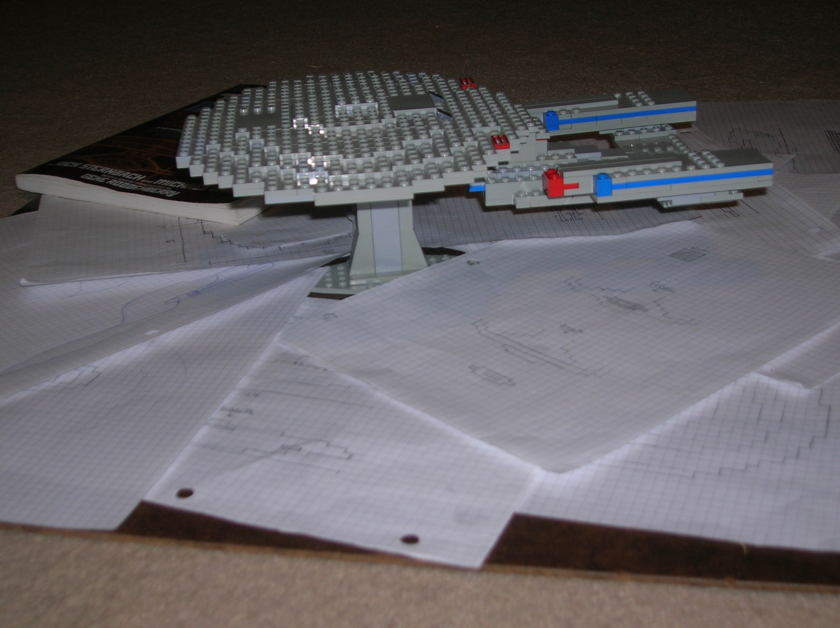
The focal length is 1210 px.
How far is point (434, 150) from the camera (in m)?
0.66
